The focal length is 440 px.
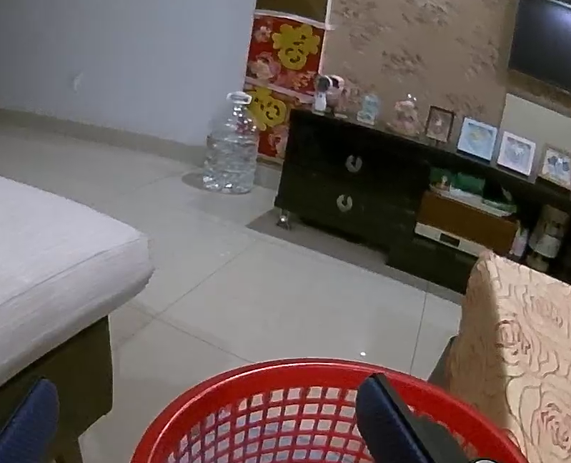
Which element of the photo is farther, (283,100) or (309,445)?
(283,100)

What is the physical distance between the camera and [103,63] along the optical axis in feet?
7.21

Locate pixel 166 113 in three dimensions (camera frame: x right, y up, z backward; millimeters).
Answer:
(-593, 617, -2170)

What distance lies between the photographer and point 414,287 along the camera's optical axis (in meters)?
1.42

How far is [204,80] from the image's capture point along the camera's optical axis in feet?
6.69

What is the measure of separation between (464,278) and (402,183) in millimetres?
388

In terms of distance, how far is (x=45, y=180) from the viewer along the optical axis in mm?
1709

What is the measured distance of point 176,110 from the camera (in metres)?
2.14

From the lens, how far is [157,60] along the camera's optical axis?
2086 mm

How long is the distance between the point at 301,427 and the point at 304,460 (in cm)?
3.0

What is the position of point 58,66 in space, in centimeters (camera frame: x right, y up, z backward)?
(-132.9, 104.2, -230.2)

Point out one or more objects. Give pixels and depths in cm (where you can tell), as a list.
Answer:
- tiled floor (205, 249): 137.7 cm
- black TV cabinet (355, 185): 148.4 cm
- large clear water bottle (231, 145)

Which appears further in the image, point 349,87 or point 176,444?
point 349,87

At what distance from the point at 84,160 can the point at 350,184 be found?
1.31 metres

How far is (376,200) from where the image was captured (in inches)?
58.30

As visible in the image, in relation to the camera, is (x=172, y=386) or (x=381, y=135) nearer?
(x=172, y=386)

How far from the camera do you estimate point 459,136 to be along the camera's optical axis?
1.40 m

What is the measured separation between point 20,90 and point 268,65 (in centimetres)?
178.8
